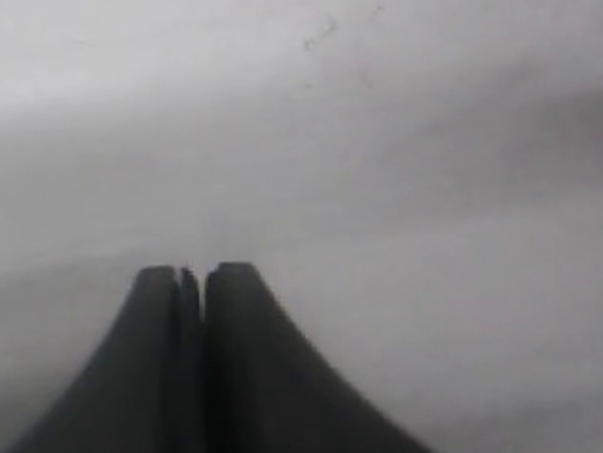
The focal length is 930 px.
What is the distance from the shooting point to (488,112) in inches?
7.53

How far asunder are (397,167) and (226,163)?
0.034 m

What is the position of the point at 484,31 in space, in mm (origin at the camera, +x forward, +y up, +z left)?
(189, 39, -36)

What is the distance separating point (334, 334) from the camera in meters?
0.187

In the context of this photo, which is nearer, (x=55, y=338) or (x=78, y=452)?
(x=78, y=452)

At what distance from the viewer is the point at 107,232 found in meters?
0.174

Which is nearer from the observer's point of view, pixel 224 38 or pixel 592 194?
pixel 224 38

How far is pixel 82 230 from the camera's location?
173mm

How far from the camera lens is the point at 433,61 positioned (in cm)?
18.7

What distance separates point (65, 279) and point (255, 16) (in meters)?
0.062

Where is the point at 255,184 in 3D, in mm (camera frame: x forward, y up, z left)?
(181, 8, 9)

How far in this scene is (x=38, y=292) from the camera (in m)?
0.172

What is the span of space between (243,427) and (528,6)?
0.136m

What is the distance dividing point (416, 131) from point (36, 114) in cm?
7.4

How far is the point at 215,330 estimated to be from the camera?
0.100 m

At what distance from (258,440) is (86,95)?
10.9cm

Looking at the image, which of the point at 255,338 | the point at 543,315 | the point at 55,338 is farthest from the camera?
the point at 543,315

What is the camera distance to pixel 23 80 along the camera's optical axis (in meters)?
0.168

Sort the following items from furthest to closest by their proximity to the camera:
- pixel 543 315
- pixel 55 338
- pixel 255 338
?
pixel 543 315
pixel 55 338
pixel 255 338

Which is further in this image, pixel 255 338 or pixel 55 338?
pixel 55 338

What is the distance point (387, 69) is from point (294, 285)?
0.152ft

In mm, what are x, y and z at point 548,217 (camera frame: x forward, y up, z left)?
(196, 2, -49)

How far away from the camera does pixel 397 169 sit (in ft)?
0.616
